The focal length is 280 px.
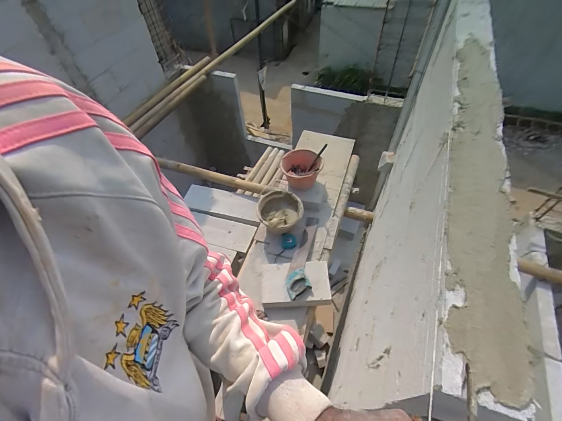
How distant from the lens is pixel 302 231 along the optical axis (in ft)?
5.24

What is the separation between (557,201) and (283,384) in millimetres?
2208

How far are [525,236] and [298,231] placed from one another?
4.727ft

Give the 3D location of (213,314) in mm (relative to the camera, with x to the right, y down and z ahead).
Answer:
(-79, 123, 334)

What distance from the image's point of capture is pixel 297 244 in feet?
5.06

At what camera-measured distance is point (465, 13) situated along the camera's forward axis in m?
0.76

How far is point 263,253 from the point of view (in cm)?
157.0

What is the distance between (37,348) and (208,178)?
2043 millimetres

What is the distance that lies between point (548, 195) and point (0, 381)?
2361 millimetres

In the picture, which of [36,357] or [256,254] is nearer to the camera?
[36,357]

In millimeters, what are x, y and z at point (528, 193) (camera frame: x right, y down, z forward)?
(1534, -108, 1757)

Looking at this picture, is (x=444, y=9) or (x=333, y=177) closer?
(x=444, y=9)

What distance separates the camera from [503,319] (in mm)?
278

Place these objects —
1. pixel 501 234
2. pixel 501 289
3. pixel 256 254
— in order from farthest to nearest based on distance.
pixel 256 254
pixel 501 234
pixel 501 289

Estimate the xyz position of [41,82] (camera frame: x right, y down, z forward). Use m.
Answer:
(-0.132, -0.071, 0.156)

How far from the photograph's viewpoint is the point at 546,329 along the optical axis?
1.41 meters

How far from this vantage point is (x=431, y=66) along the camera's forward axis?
3.533 feet

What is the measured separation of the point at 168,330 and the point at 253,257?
4.341 feet

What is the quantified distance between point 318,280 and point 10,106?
132.4cm

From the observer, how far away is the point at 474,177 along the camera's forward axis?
15.33 inches

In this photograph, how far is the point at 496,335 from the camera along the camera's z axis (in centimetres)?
26.8

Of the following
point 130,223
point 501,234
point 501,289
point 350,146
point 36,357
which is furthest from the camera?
point 350,146

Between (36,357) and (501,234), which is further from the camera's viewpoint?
(501,234)
